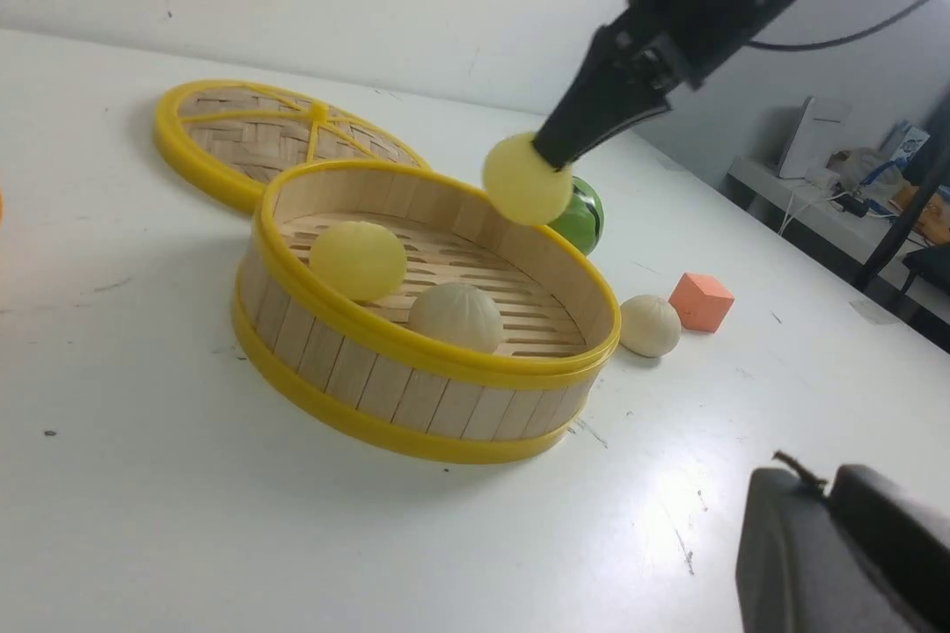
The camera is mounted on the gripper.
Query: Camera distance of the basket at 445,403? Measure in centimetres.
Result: ~39.6 cm.
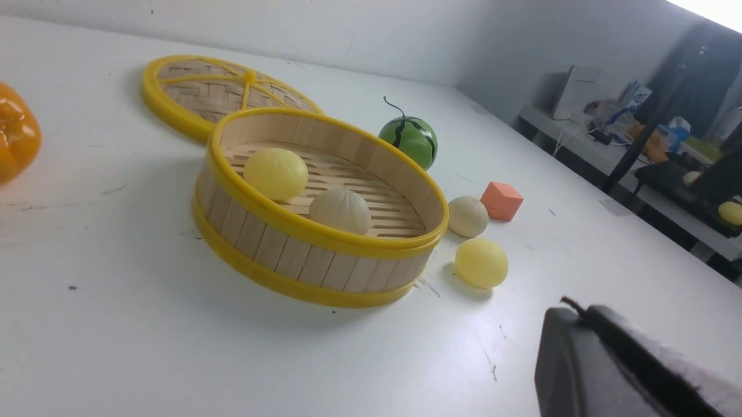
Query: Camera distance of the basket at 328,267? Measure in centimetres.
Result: ~39.5 cm.
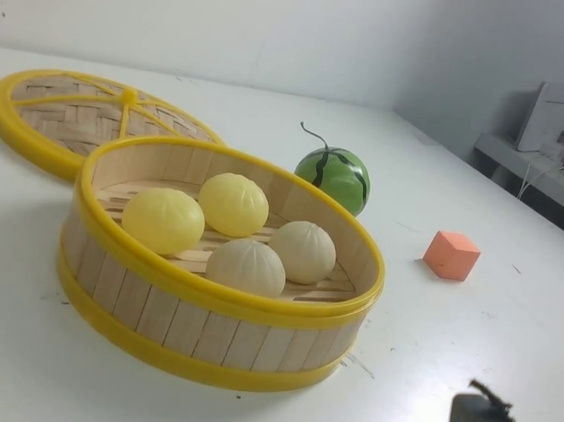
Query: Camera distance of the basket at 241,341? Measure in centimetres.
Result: ~39.6 cm.
